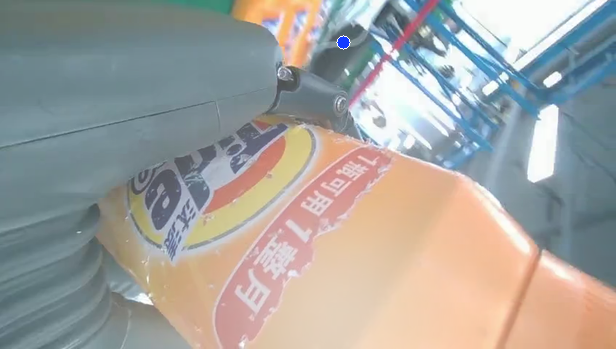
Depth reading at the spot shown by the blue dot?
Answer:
Maybe 91.3 centimeters.
